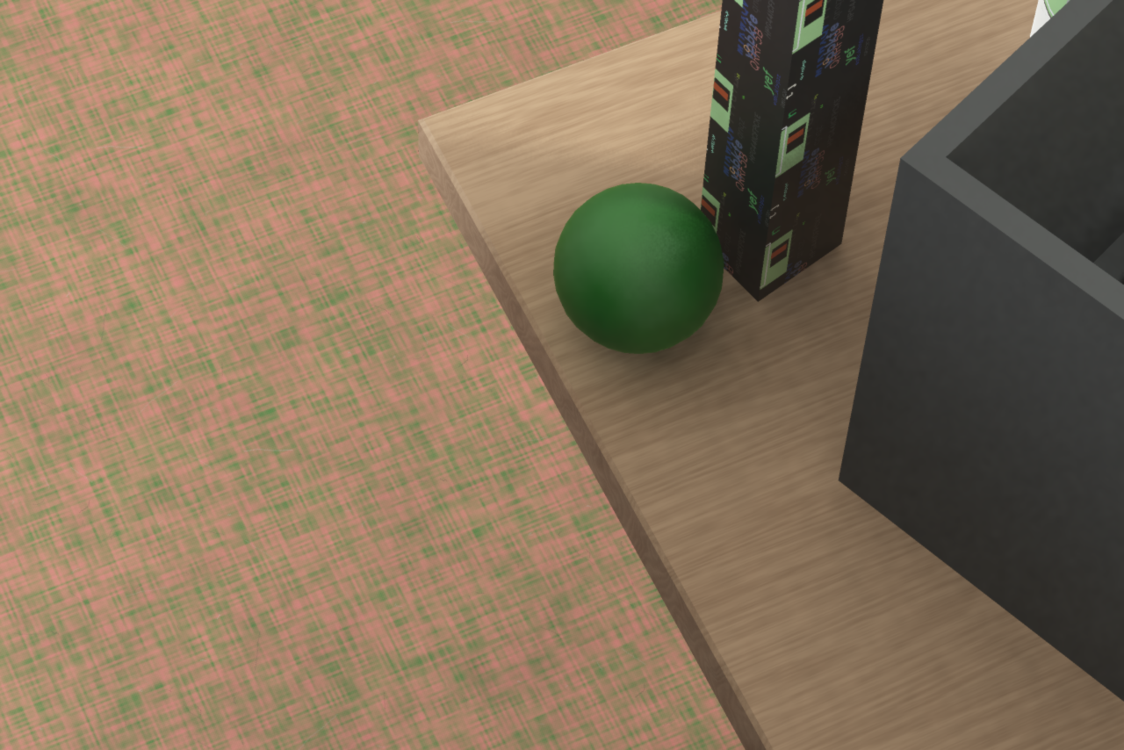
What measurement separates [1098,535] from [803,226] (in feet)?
0.677

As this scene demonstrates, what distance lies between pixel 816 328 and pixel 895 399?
11.9cm

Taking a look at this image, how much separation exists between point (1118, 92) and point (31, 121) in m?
1.237

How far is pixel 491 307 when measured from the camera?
2223 millimetres

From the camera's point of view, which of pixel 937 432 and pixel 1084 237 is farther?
pixel 1084 237

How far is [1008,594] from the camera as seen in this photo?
124.7 centimetres

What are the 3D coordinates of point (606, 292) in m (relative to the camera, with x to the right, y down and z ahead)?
(0.018, -0.033, 1.266)

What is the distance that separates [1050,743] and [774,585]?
12.4cm

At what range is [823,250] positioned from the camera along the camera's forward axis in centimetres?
133.8

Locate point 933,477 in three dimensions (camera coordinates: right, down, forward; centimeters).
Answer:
(14.3, 3.9, 122.8)

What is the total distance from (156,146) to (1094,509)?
124.8 cm

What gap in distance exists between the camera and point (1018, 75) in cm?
112.0

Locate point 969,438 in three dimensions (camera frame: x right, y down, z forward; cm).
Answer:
(15.1, 2.4, 118.9)

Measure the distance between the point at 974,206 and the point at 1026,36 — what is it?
0.338 metres

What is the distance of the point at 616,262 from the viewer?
4.143ft

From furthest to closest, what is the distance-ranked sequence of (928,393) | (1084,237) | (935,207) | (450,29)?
(450,29) > (1084,237) > (928,393) > (935,207)

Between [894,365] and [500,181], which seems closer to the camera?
[894,365]

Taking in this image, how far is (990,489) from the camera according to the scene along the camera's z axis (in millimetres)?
1203

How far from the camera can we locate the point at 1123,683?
4.026ft

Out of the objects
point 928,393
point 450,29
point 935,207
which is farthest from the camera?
point 450,29

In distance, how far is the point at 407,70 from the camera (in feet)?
7.648

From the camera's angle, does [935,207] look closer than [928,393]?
Yes

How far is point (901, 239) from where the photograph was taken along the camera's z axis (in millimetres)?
1133
